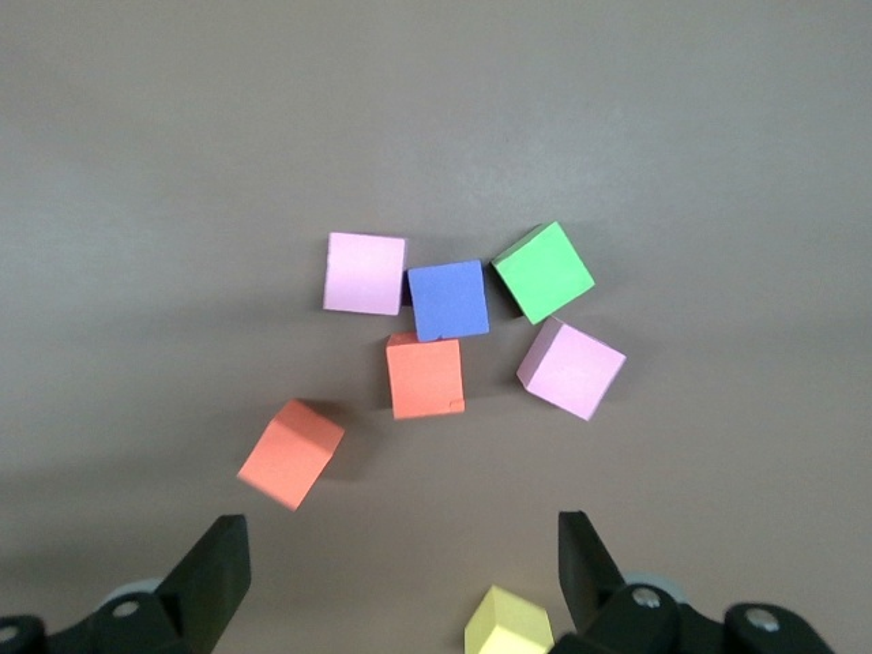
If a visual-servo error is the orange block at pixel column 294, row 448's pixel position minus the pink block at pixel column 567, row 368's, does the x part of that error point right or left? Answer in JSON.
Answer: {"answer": "left"}
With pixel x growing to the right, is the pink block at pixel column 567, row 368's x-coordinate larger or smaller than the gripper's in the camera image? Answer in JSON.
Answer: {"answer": "larger"}
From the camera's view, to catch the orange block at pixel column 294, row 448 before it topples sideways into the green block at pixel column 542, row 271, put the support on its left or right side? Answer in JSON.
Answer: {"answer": "right"}
